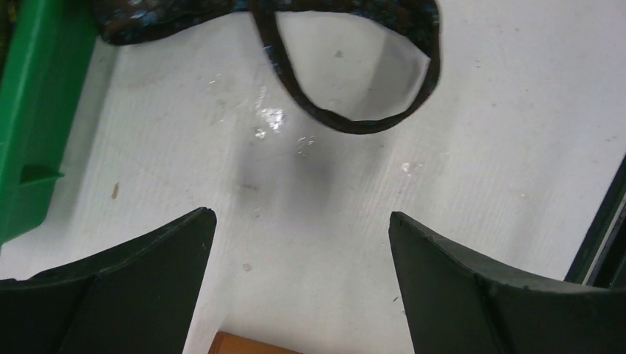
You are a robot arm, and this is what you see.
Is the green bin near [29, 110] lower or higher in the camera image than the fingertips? higher
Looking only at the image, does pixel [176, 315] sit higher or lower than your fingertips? lower
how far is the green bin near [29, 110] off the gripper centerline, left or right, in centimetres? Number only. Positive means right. -14.2
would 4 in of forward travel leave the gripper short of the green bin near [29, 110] no
